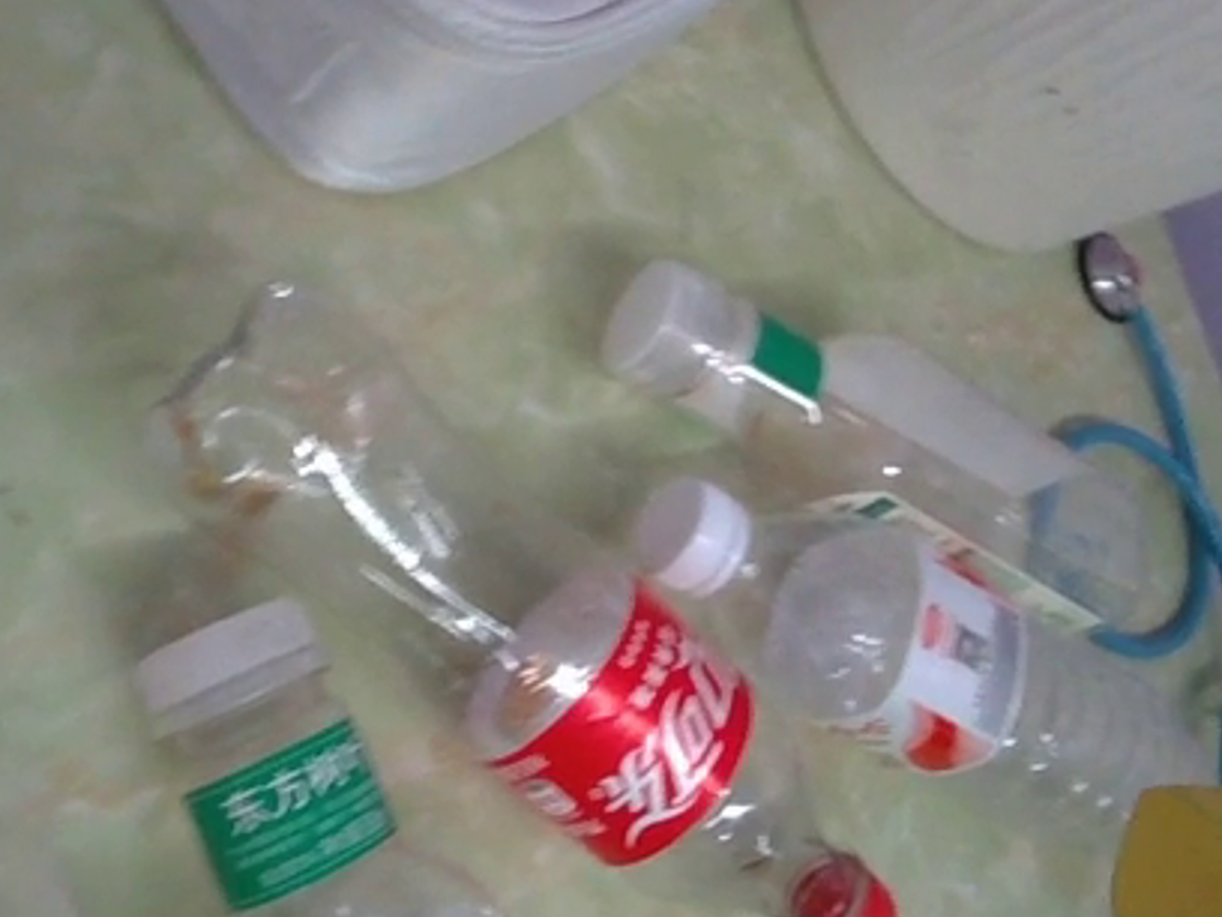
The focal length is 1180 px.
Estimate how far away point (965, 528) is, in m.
0.381
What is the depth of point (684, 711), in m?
0.283
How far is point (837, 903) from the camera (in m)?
0.318
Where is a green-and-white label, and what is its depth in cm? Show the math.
Pixel: (306, 810)
Opposite edges: (210, 857), (372, 780)
Apparent size = √((372 − 210)² + (857 − 780)²) = 179 px
Real size ≈ 3.7 cm
Distance = focal length × real size ÷ apparent size = 1180 × 3.7 ÷ 179 = 24.4 cm
